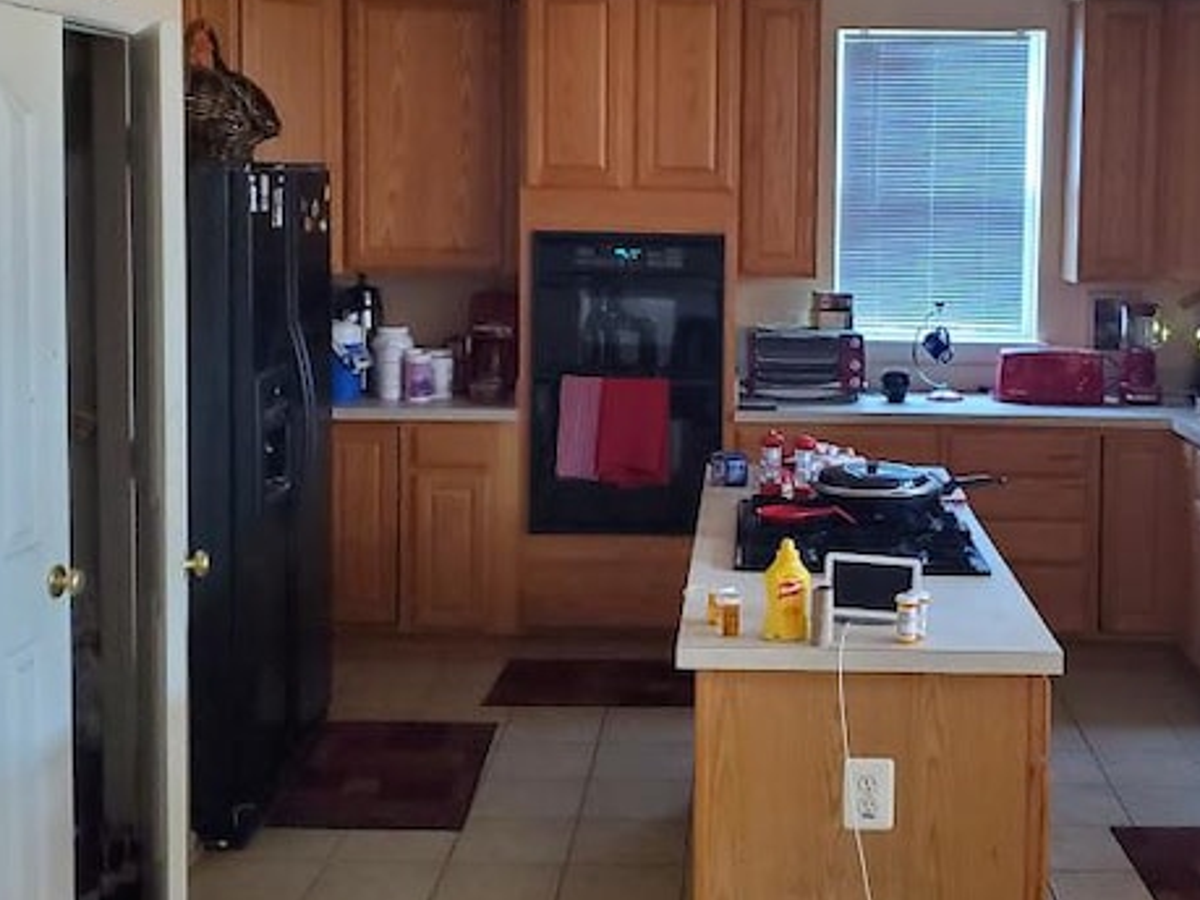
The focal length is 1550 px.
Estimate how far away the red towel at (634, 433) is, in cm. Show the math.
Endpoints: (633, 377), (633, 487)
Actual size ≈ 37.5 cm
Size in the image = 487 - 377 = 110 px
Distance from the camera = focal length * actual size / size in the image = 1550 * 37.5 / 110 = 528.4 cm
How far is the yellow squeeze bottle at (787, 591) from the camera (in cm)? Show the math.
Endpoints: (789, 538), (785, 644)
Actual size ≈ 18.3 cm
Size in the image = sqrt((789 - 785)^2 + (644 - 538)^2) = 106 px
Distance from the camera = focal length * actual size / size in the image = 1550 * 18.3 / 106 = 267.6 cm
